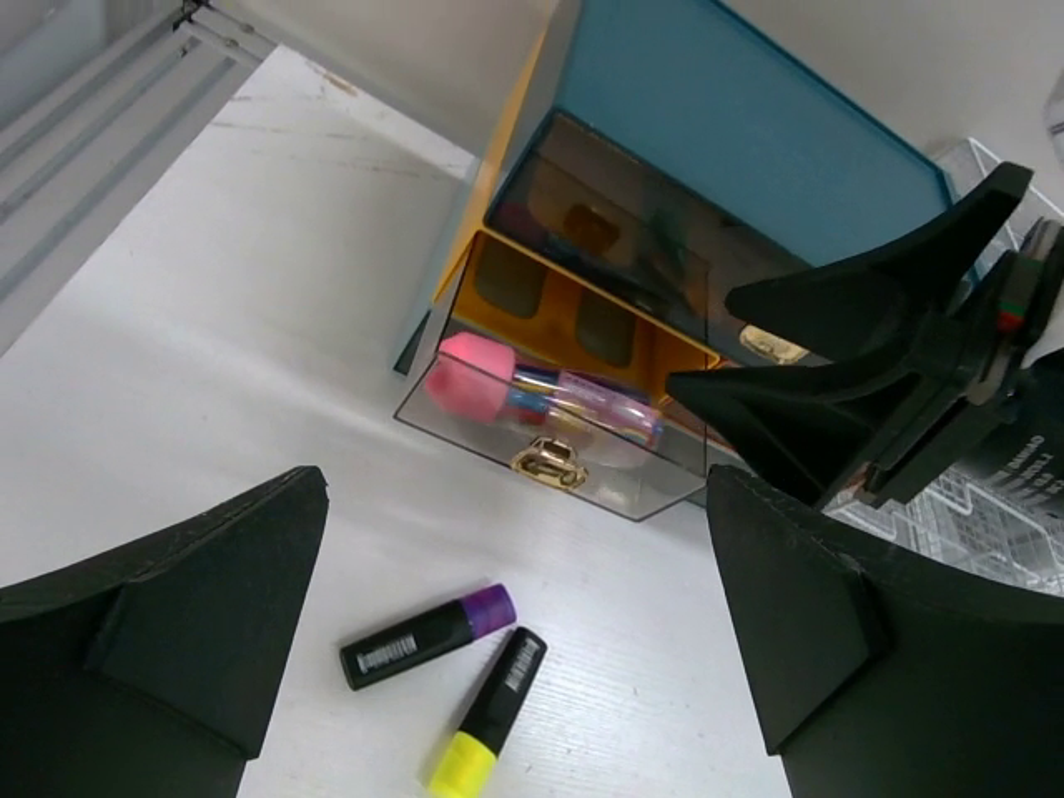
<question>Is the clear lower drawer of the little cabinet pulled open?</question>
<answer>Yes, it's open</answer>
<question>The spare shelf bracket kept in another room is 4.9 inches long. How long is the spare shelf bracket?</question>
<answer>4.9 inches</answer>
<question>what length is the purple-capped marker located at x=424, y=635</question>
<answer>Approx. 10.4 cm</answer>
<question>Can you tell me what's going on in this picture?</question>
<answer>Black gripper fingers surround a white surface with markers on it, beside a small blue and orange cabinet whose see-through drawer holds a pink item and other things.</answer>
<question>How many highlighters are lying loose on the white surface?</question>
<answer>Two</answer>
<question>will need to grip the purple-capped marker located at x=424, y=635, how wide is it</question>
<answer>Approx. 2.7 cm</answer>
